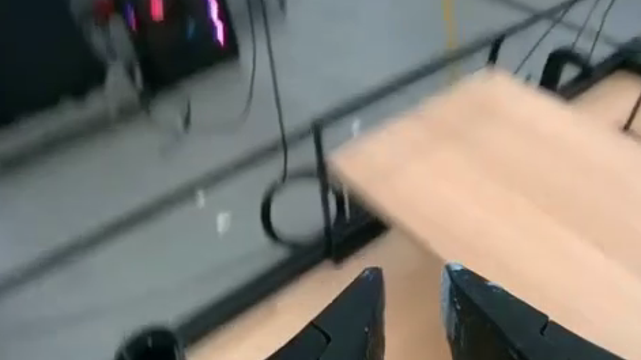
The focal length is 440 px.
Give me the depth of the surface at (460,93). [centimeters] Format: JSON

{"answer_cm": 37.4}

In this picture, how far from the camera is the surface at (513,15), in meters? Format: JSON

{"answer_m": 2.541}

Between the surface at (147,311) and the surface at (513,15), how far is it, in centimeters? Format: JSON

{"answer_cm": 245.4}

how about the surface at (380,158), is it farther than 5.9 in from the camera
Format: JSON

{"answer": true}

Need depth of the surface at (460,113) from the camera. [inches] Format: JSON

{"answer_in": 13.9}

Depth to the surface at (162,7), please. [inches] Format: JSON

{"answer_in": 82.6}

